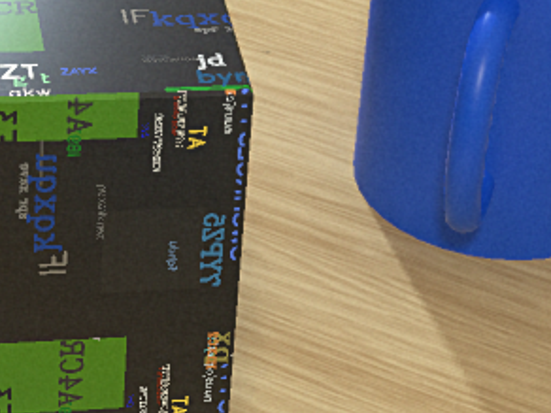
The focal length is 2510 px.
[request] Check which of the mug located at (517,29) and the surface at (97,259) is farther from the camera.
[reply] The mug located at (517,29)
[request] please estimate depth for the surface at (255,244)
[cm]
[reply] Roughly 69.7cm
[request] So is the surface at (429,208) further from the camera than 32cm, would you say? Write 1 for yes and 0 for no.
[reply] 1
